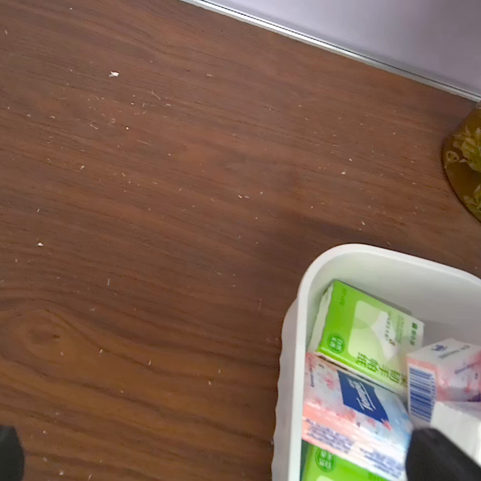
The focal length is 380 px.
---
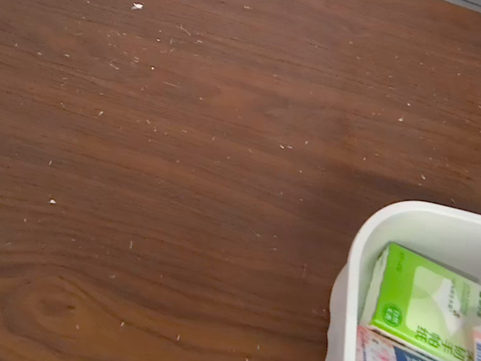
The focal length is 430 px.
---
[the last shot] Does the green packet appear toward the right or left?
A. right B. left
A.

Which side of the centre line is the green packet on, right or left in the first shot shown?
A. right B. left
A.

